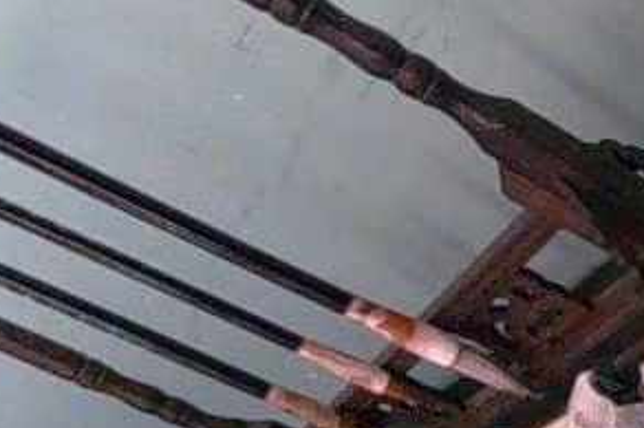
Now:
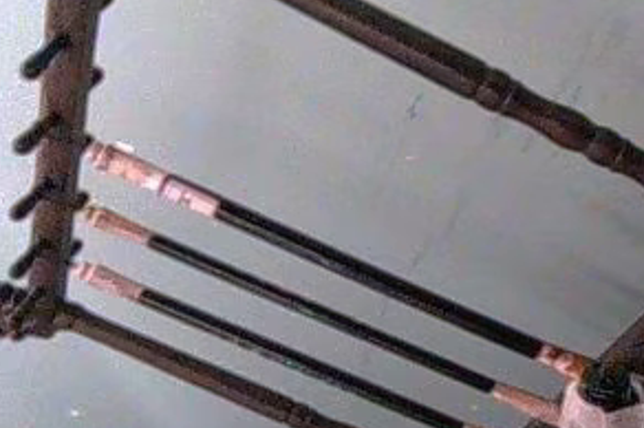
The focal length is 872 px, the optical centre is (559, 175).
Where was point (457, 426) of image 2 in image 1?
[263, 388]
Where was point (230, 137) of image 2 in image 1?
[33, 62]
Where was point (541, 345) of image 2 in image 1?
[350, 298]
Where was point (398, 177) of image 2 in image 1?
[224, 118]
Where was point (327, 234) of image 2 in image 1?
[147, 179]
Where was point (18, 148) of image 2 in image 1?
out of view
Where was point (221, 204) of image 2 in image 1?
out of view
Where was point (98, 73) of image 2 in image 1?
out of view
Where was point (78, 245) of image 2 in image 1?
out of view
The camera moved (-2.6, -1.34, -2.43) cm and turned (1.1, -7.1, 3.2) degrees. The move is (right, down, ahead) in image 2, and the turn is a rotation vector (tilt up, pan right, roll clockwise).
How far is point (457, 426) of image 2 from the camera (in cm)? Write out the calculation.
Same point in image 1: (263, 388)
Lens distortion: small
Corrected for the turn = (263, 388) rotated by (-1.1, 7.1, -3.2) degrees = (390, 411)
Disparity in x = 390 − 457 = -67 px
Pixels from centre = 390 − 559 = -169 px
Depth = (focal length × move right − pixels from centre × move ahead) ÷ disparity = (872 × (-2.6) − (-169) × (-2.43)) ÷ (-67) = (-2267.2 − 410.67) ÷ (-67) = -2677.87 ÷ (-67) = 40.0 cm
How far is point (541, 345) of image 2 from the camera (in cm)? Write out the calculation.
Same point in image 1: (350, 298)
Lens distortion: small
Corrected for the turn = (350, 298) rotated by (-1.1, 7.1, -3.2) degrees = (468, 321)
Disparity in x = 468 − 541 = -73 px
Pixels from centre = 468 − 559 = -91 px
Depth = (focal length × move right − pixels from centre × move ahead) ÷ disparity = (872 × (-2.6) − (-91) × (-2.43)) ÷ (-73) = (-2267.2 − 221.13) ÷ (-73) = -2488.33 ÷ (-73) = 34.1 cm
